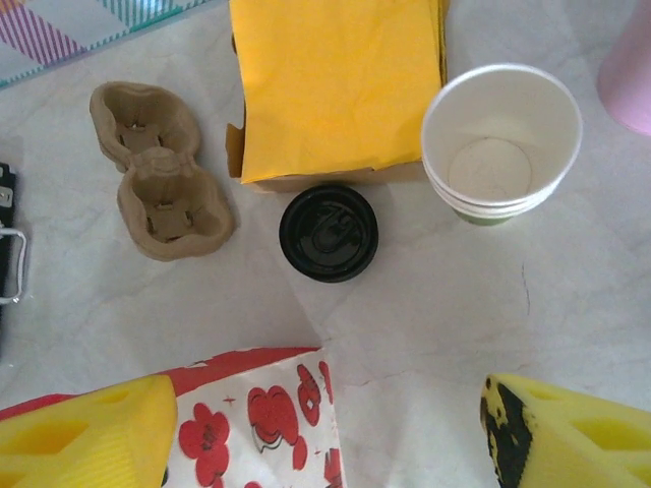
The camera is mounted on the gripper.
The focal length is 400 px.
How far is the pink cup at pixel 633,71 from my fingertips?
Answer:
34 cm
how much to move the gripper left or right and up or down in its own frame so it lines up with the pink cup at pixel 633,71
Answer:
Right: 23 cm, up: 6 cm
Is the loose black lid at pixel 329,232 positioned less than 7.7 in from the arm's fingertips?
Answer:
No
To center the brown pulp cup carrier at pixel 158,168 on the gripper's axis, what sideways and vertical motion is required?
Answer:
Left: 17 cm, down: 4 cm
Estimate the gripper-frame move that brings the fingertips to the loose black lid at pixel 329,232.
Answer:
Right: 1 cm, down: 9 cm, forward: 28 cm
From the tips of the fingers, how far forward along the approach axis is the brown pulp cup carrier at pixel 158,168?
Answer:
34 cm
